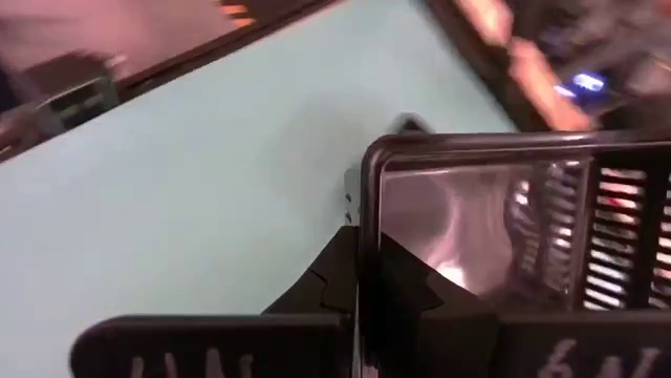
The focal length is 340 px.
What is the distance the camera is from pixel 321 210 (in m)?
0.335

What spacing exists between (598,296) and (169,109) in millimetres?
330

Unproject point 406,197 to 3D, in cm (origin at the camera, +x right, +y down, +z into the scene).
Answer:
(3.0, 0.3, 14.1)

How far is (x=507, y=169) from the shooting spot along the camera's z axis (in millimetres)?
155

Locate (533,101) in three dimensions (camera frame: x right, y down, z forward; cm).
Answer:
(30.4, -13.7, 51.7)

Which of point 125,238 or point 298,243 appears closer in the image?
point 125,238

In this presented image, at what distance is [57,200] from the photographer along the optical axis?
24.5 centimetres

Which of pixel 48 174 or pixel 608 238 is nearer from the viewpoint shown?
pixel 608 238

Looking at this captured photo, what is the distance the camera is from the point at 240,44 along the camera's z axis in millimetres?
344

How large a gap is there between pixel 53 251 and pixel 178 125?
0.433ft

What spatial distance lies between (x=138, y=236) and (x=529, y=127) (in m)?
0.516

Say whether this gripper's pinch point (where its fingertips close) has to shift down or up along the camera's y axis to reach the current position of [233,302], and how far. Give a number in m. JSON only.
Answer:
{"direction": "down", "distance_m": 0.074}

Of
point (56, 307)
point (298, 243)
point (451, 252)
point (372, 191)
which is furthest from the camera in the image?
point (298, 243)

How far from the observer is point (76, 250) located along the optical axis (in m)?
0.242

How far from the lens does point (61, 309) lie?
23.0 centimetres

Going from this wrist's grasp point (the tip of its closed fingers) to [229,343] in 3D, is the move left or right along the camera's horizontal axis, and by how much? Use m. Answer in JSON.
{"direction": "left", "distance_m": 0.021}

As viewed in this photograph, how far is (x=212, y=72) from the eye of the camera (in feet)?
1.059

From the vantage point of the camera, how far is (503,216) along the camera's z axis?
0.502ft

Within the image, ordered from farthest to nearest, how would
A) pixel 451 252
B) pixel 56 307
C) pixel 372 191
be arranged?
pixel 56 307 > pixel 451 252 > pixel 372 191

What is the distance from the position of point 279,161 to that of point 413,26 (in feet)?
0.955

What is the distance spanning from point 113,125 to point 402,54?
341 mm

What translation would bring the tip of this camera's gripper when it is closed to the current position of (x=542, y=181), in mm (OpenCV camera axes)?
(87, -23, 49)

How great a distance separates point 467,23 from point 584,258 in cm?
43.9

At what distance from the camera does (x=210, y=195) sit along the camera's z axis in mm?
293

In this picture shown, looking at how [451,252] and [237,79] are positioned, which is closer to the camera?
[451,252]

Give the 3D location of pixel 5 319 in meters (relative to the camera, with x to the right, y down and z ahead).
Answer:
(-0.214, 0.084, 0.218)

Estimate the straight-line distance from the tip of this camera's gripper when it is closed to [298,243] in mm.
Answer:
214
